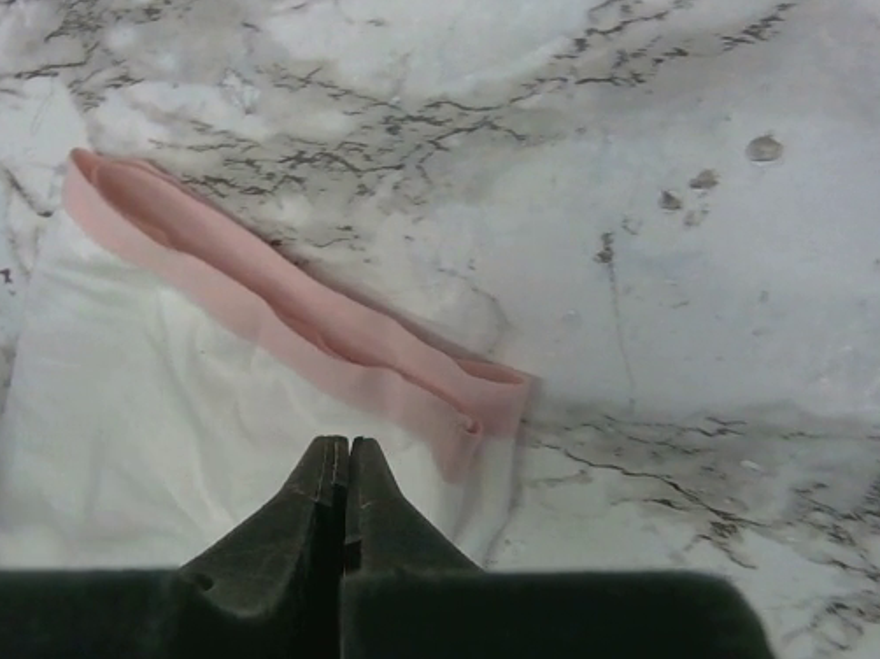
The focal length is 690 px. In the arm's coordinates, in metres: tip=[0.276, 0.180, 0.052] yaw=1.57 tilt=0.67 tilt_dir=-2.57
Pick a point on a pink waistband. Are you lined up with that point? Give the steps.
Pink waistband: at (351, 349)
Where the gripper would land if it went straight down: (408, 398)
Gap right in the picture ≈ -0.016 m
Gap up in the picture ≈ 0.011 m
Picture right, in the arm's axes = (cos(yaw), sin(yaw)) = (cos(1.57), sin(1.57)) = (0.001, 1.000)
Picture up, in the arm's axes = (-sin(yaw), cos(yaw)) = (-1.000, 0.001)
Move = gap right · picture right + gap up · picture up = -0.016 · (0.001, 1.000) + 0.011 · (-1.000, 0.001) = (-0.011, -0.016) m
New position = tip + move = (0.276, 0.180) + (-0.011, -0.016) = (0.265, 0.164) m
Distance to move = √((-0.011)² + (-0.016)²) = 0.019 m
Lined up (within 0.02 m)? 0.019 < 0.02, so yes
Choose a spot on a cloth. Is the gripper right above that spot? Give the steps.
Cloth: at (184, 361)
Where the gripper would land if it went straight down: (408, 398)
Gap right in the picture ≈ -0.072 m
Gap up in the picture ≈ 0.001 m
Picture right, in the arm's axes = (cos(yaw), sin(yaw)) = (cos(1.57), sin(1.57)) = (0.001, 1.000)
Picture up, in the arm's axes = (-sin(yaw), cos(yaw)) = (-1.000, 0.001)
Move = gap right · picture right + gap up · picture up = -0.072 · (0.001, 1.000) + 0.001 · (-1.000, 0.001) = (-0.001, -0.072) m
New position = tip + move = (0.276, 0.180) + (-0.001, -0.072) = (0.275, 0.108) m
Distance to move = √((-0.001)² + (-0.072)²) = 0.072 m
Lined up (within 0.02 m)? 0.072 ≥ 0.02, so no
